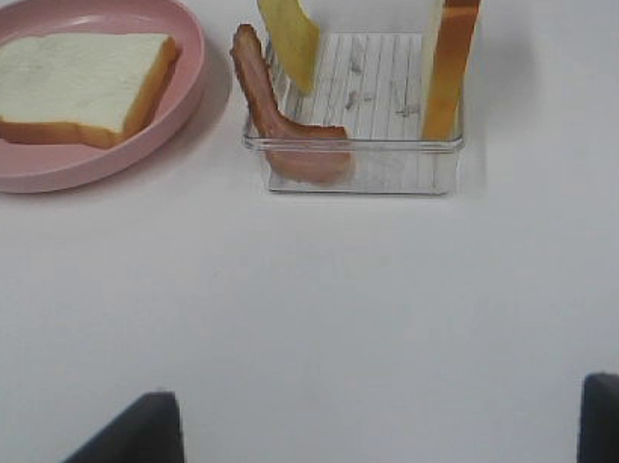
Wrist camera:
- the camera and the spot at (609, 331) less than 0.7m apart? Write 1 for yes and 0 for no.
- 1
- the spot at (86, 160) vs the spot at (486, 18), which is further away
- the spot at (486, 18)
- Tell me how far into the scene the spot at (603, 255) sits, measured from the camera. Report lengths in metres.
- 0.424m
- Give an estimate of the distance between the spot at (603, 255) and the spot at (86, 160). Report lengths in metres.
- 0.315m
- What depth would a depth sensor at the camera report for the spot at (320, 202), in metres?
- 0.476m
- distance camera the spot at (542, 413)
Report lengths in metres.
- 0.365m
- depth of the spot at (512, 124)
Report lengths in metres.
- 0.504m
